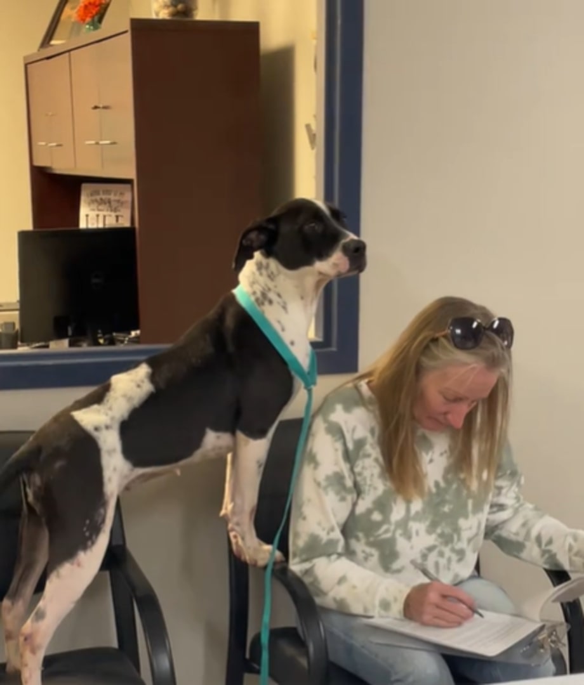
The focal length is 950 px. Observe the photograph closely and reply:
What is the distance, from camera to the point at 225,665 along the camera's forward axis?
89.4 inches

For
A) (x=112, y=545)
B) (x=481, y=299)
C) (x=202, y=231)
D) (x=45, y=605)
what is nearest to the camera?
(x=45, y=605)

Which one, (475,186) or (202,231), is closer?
(475,186)

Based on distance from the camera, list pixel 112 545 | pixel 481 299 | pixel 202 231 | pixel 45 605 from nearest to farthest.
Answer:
pixel 45 605, pixel 112 545, pixel 481 299, pixel 202 231

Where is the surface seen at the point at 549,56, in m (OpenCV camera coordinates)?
(0.60, -0.66, 2.21)

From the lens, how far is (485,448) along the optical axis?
6.11 feet

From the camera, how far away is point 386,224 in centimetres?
216

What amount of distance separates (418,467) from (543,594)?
32cm

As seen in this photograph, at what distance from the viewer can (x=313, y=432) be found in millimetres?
1783

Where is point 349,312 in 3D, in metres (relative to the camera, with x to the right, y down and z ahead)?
(0.13, -0.07, 2.15)

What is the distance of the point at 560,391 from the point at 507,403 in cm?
58

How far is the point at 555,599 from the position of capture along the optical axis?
1.63 metres

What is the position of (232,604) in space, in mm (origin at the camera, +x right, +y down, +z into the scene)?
(-126, 554, 2018)

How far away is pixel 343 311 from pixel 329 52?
0.56 meters

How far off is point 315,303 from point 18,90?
11.9ft

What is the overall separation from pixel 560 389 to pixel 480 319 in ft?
2.42

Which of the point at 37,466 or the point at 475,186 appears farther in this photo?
the point at 475,186

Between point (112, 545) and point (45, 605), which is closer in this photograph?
point (45, 605)

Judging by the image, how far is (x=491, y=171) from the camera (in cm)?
222

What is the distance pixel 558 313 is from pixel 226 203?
117cm

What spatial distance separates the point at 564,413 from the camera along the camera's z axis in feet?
7.81

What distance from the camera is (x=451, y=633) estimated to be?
161cm

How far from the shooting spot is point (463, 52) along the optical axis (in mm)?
2150
